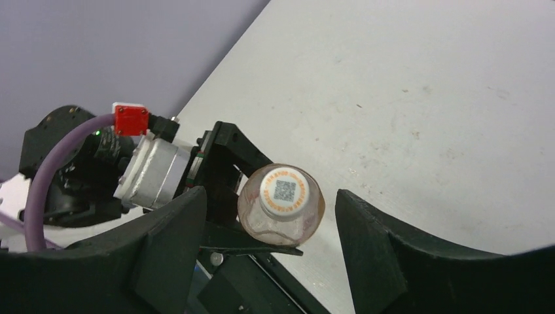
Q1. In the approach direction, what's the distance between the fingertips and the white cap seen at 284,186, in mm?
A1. 11

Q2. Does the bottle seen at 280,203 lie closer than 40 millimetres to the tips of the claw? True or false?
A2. true

